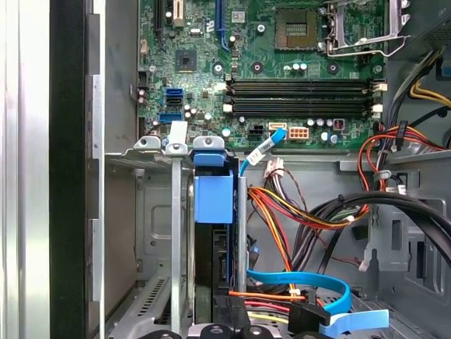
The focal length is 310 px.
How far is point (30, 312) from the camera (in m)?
0.35
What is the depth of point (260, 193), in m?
0.27
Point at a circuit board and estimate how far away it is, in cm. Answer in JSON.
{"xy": [192, 54], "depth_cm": 31.4}
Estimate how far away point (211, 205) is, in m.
0.17
